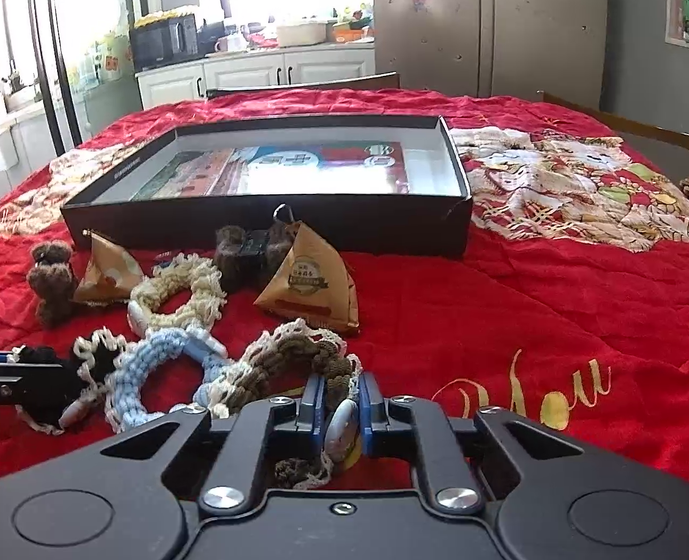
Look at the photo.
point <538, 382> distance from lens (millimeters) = 164
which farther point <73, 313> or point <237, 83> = point <237, 83>
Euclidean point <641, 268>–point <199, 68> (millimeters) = 2117
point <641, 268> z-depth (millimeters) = 229
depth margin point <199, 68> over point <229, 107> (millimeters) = 1110
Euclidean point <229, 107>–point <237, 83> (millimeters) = 1375
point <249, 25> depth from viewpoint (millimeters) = 1850
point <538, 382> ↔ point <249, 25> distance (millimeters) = 2319
